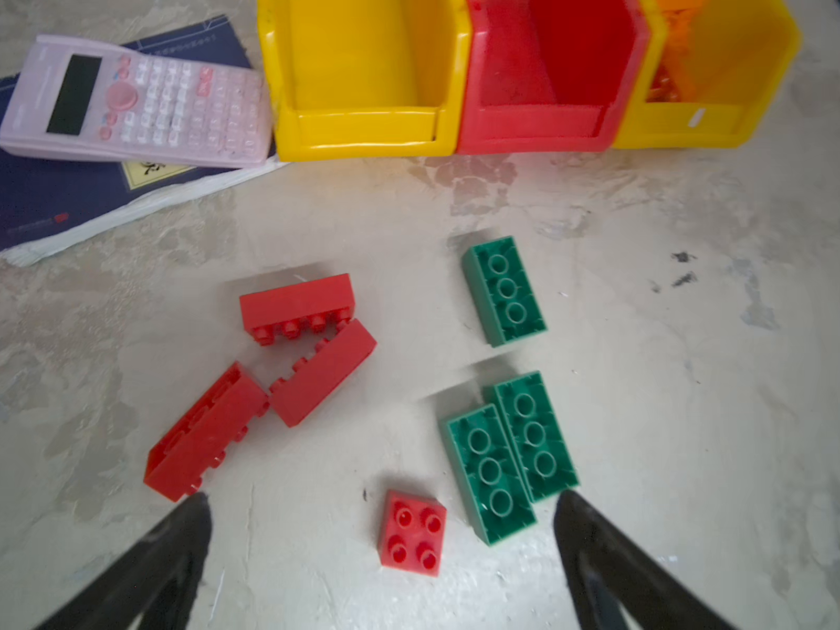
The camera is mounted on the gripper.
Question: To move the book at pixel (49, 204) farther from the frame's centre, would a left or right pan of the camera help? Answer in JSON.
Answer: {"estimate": "right"}

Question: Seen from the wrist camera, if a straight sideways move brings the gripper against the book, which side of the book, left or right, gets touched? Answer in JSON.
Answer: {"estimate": "right"}

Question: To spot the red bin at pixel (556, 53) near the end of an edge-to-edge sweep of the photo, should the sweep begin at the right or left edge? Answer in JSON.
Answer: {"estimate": "left"}

